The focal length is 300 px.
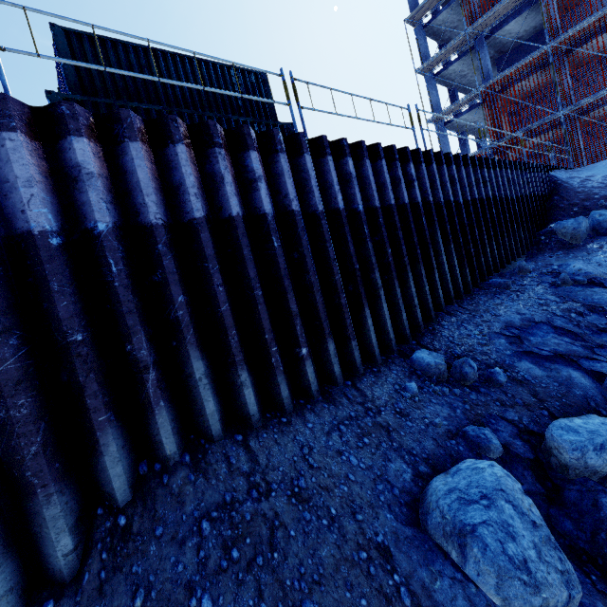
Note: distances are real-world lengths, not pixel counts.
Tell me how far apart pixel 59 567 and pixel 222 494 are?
141cm

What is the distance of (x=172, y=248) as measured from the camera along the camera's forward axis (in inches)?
137

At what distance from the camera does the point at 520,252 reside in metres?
10.1

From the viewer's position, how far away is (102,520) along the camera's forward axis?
283 centimetres

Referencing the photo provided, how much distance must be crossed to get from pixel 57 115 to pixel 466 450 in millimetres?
5981

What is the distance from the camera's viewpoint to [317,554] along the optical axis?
2.89m

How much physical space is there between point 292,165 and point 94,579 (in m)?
5.30

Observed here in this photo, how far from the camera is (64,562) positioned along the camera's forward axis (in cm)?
263

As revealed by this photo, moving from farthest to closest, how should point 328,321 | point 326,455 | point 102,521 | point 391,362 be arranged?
1. point 391,362
2. point 328,321
3. point 326,455
4. point 102,521

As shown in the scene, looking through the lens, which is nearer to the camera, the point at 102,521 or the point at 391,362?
the point at 102,521

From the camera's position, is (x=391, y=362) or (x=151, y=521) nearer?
(x=151, y=521)

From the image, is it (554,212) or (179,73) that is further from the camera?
(554,212)

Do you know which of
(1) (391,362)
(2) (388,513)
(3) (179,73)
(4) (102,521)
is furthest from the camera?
(3) (179,73)

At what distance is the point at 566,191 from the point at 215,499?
54.2 feet

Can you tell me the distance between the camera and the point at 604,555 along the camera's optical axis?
3.14 meters

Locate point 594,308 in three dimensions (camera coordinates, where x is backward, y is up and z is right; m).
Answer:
(-6.59, -0.11, 6.32)

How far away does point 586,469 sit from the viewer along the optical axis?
3.56m

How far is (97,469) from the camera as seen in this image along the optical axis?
2887 millimetres

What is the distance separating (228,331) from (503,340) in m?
5.24

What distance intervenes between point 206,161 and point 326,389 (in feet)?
11.8

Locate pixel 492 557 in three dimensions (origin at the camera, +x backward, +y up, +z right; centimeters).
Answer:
(-235, -197, 147)

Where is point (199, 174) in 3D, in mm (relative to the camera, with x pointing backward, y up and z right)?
(-3859, 1646, -1321)

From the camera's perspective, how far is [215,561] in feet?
9.02
